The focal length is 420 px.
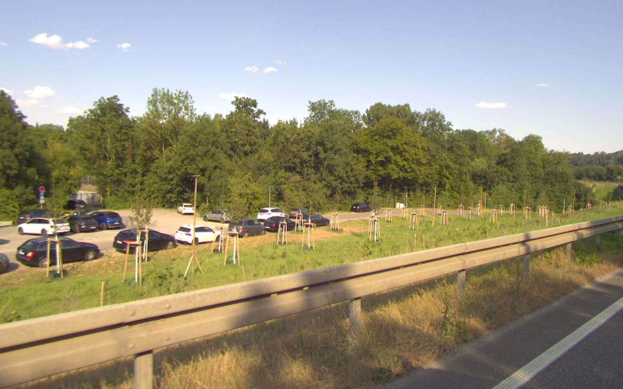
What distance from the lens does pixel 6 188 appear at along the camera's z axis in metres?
41.6

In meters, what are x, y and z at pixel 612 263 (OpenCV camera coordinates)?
(5.40, 1.20, 7.93)

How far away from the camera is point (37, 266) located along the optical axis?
909 inches

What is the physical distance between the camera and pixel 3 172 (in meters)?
40.5

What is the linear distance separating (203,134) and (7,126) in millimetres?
22943

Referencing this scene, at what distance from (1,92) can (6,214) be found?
16336 mm

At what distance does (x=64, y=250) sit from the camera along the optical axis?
78.1ft

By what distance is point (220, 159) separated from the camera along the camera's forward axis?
57.0 metres

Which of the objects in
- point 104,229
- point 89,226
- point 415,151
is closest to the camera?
point 89,226

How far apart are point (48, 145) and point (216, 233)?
108ft

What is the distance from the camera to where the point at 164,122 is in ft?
202

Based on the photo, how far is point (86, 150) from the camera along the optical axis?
6040cm

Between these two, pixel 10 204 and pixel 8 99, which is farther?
pixel 8 99

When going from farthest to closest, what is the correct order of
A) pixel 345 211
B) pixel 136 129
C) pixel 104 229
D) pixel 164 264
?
1. pixel 345 211
2. pixel 136 129
3. pixel 104 229
4. pixel 164 264

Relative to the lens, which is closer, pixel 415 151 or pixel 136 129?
pixel 136 129

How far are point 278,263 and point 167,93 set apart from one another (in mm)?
48220

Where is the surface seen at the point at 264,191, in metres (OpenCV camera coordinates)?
(-6.06, -0.40, 54.06)

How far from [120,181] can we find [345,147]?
39.4 meters

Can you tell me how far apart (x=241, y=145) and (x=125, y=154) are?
2038 centimetres

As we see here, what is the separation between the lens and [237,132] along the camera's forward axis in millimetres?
65103

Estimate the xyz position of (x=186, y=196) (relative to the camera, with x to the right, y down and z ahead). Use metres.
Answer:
(-17.83, 0.27, 59.75)

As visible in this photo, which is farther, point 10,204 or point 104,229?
point 10,204

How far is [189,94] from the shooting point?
66.3 meters
